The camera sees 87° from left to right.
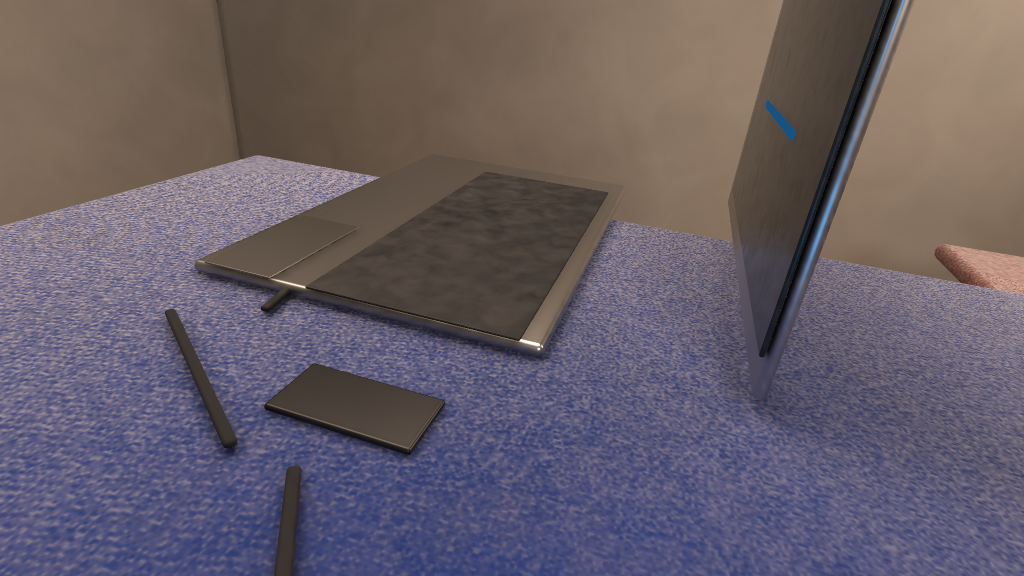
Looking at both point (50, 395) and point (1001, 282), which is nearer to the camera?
point (50, 395)

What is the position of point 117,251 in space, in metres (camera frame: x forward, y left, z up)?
(0.805, 0.591, 0.055)

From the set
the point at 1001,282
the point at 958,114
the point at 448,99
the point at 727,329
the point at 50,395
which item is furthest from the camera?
the point at 448,99

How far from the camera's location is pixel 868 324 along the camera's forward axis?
0.795m

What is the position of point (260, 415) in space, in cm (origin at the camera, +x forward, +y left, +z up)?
(52.0, 24.3, -12.3)

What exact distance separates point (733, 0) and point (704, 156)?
2.159 feet

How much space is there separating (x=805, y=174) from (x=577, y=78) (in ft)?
7.418

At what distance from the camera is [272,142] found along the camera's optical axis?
3307mm

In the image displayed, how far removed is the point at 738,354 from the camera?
69.1cm

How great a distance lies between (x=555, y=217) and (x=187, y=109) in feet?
9.394

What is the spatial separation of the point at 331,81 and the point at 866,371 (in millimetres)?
3030

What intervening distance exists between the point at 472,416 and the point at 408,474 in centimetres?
9.5

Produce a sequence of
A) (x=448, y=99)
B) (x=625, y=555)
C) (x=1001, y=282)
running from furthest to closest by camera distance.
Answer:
(x=448, y=99), (x=1001, y=282), (x=625, y=555)

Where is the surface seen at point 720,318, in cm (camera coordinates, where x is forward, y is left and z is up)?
(77.4, -30.0, -4.4)

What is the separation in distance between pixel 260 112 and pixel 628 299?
3.160 metres

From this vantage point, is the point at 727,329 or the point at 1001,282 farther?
the point at 1001,282

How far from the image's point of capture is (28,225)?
2.825ft

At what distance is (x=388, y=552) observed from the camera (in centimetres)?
40.2

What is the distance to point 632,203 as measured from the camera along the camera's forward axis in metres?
2.770

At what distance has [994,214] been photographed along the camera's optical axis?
7.558 ft

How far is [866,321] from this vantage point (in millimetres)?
803

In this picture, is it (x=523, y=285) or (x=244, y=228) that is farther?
(x=244, y=228)

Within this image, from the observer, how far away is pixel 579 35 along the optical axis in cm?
252.1
